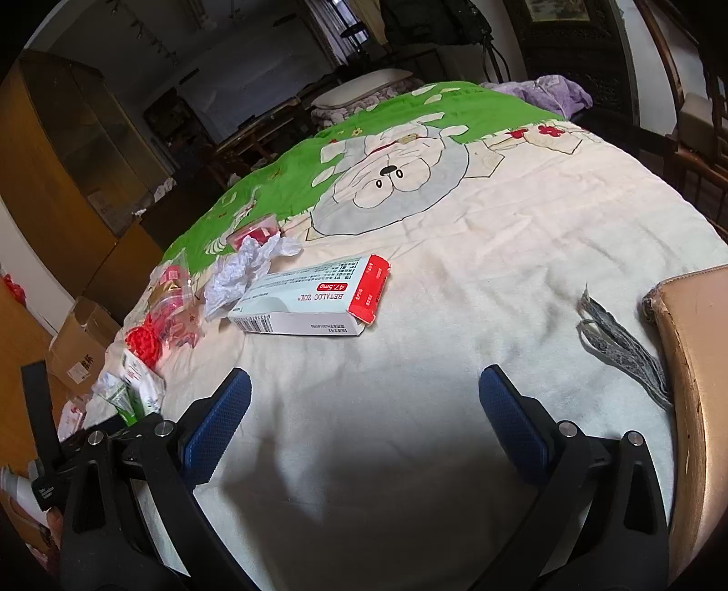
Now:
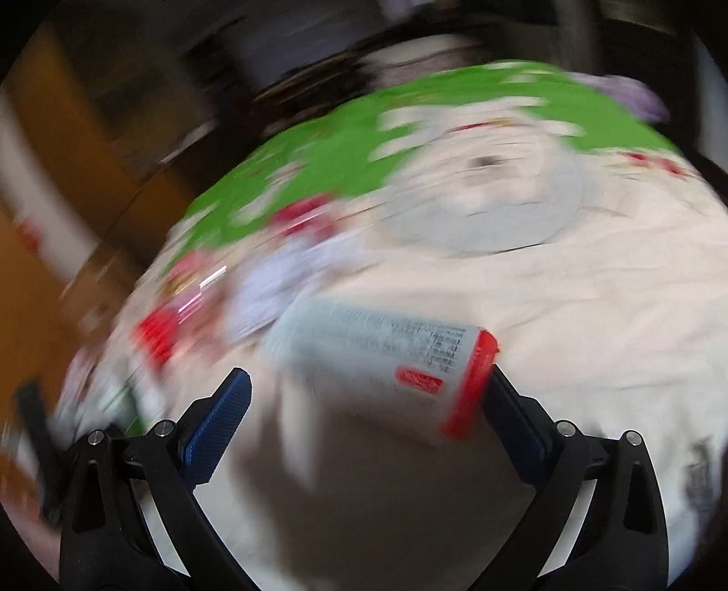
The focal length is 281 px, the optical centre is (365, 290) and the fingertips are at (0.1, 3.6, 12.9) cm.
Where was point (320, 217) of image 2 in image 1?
[270, 224]
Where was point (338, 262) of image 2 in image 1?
[281, 250]
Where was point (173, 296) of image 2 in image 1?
[160, 300]
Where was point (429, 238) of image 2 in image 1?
[345, 226]
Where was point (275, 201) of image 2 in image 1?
[238, 228]
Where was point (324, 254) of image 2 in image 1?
[272, 246]
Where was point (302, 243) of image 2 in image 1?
[254, 241]
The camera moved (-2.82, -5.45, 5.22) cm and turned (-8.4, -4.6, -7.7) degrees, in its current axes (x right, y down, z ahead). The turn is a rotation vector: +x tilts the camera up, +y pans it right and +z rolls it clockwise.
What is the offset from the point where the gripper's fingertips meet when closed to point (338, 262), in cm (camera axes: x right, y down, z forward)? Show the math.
In image 1: (281, 250)
Lens distortion: small
Without the rotation = (281, 250) rotated by (8.4, 4.6, 7.7) degrees = (311, 198)
Parallax in y = 198 - 262 = -64 px
Pixels from centre = 198 - 290 = -92 px
Depth = (focal length · move down - pixels from centre · move ahead) / parallax = (281 · (-5.45) - (-92) · 5.22) / (-64) = (-1531.45 - (-480.24)) / (-64) = -1051.21 / (-64) = 16.4 cm
Right of the camera = (x - centre x) · depth / focal length = (338 - 365) · 16.4 / 281 = -1.6 cm
Down from the camera = (y - centre y) · depth / focal length = (262 - 290) · 16.4 / 281 = -1.6 cm
Offset = (right, down, depth) - fingertips = (-1.6, -1.6, 16.4) - (0.1, 3.6, 12.9) = (-1.7, -5.2, 3.5) cm
Between the fingers? no
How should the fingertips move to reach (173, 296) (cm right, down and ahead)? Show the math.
In image 1: (160, 300)
Lens distortion: too large to triangulate
Depth by eye ≈ 17.3 cm
Right of the camera ≈ -14.3 cm
Down from the camera ≈ 0.4 cm
Offset = (right, down, depth) - fingertips = (-14.3, 0.4, 17.3) - (0.1, 3.6, 12.9) = (-14.4, -3.2, 4.4) cm
Between the fingers? no
